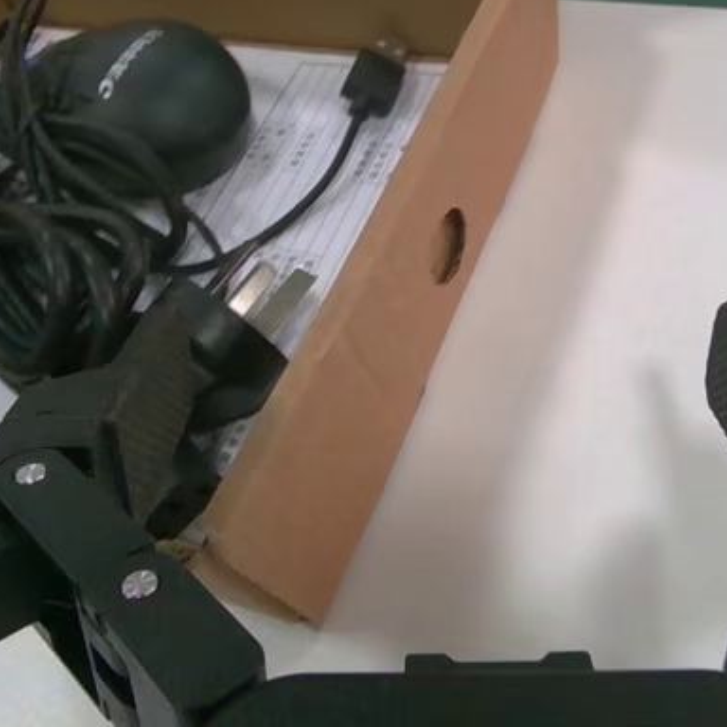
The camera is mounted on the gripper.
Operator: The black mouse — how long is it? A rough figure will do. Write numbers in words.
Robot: six centimetres
